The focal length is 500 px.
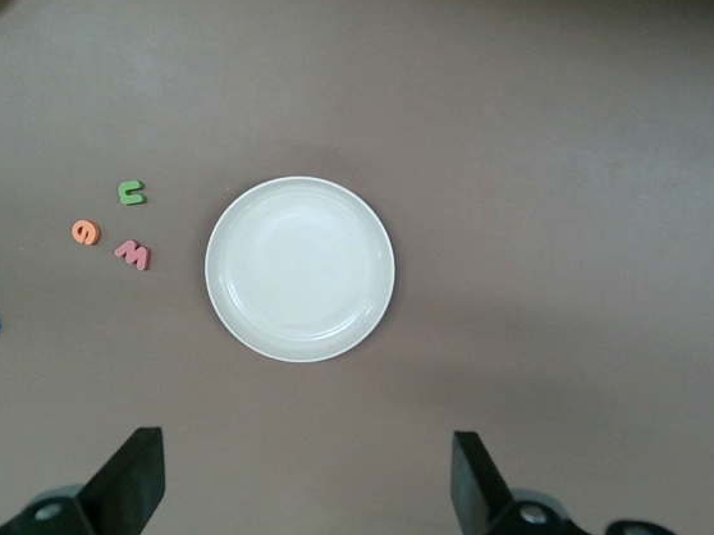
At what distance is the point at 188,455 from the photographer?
0.580 meters

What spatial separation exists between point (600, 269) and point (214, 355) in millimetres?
441

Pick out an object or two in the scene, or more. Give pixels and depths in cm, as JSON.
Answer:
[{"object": "beige plate", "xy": [300, 270], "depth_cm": 53.7}]

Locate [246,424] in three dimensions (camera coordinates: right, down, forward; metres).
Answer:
(-0.129, 0.182, 0.574)

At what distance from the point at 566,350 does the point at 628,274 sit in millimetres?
108

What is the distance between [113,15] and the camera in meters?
0.492

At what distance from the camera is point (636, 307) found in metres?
0.559

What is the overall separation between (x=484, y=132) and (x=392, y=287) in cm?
18.9

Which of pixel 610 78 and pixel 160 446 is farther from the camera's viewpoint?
pixel 610 78

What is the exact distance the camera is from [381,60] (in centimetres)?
50.6

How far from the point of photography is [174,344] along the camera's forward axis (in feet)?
1.822

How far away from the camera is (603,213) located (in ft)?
1.768

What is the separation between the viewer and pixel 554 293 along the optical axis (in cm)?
55.4

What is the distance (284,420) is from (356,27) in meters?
0.436

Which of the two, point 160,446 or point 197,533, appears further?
point 197,533

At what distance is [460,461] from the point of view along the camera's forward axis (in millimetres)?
139

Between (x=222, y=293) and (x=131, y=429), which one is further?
(x=131, y=429)

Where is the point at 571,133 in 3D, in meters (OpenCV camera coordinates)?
(0.225, -0.141, 0.523)
